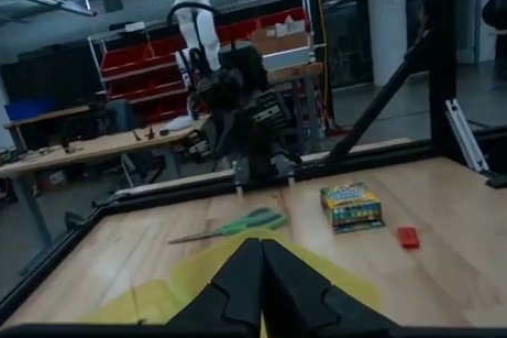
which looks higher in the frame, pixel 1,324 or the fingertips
the fingertips

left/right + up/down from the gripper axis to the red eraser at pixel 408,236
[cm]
right: 21.4 centimetres / down: 14.8 centimetres

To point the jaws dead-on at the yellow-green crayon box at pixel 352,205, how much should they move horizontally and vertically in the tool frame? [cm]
right: 16.3 centimetres / down: 13.4 centimetres

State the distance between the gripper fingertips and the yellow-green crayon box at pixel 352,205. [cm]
44.3 centimetres

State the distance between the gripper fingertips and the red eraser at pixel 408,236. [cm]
41.0 centimetres

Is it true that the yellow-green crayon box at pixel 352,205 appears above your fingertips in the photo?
yes

